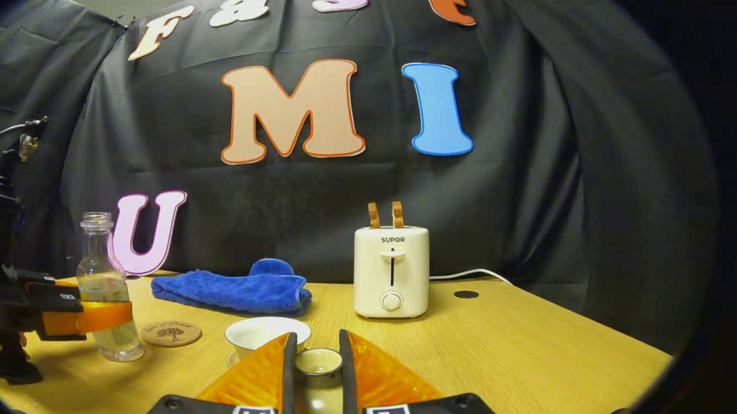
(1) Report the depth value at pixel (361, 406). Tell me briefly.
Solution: Roughly 2.7 in.
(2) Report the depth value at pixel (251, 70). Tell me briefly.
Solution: Roughly 25.6 in.
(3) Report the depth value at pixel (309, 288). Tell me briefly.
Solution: Roughly 25.6 in.
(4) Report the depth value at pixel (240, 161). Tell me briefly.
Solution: Roughly 25.7 in.
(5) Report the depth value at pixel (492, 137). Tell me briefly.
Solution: Roughly 25.6 in.
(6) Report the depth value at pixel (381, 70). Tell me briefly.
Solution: Roughly 26.8 in.
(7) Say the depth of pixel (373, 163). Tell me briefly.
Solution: Close to 26.6 in.
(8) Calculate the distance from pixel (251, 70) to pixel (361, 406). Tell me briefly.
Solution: Just about 33.8 in.
